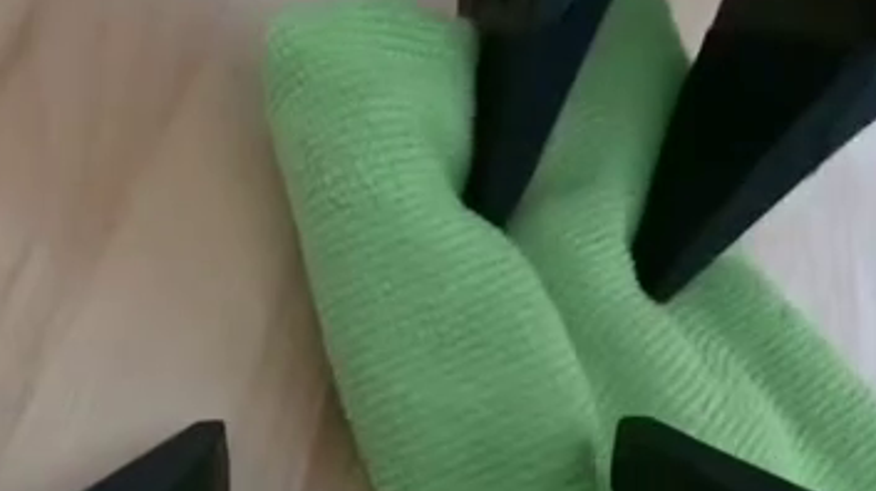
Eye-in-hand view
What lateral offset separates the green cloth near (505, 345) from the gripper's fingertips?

Right: 0.013 meters

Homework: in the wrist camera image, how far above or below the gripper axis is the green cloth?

Up: 0.010 meters

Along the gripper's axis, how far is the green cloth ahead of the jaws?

0.012 meters

